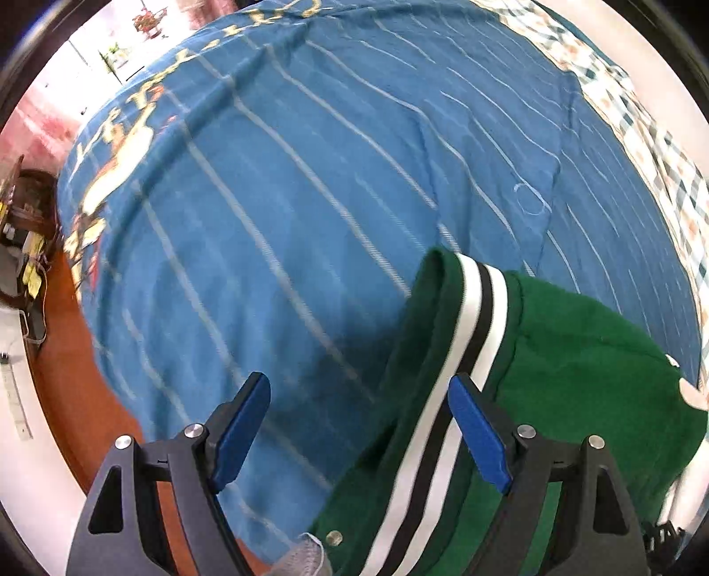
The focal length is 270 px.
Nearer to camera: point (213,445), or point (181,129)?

point (213,445)

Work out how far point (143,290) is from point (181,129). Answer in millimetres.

161

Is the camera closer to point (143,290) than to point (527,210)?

Yes.

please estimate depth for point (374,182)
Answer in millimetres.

198

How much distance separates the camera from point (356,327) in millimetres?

181

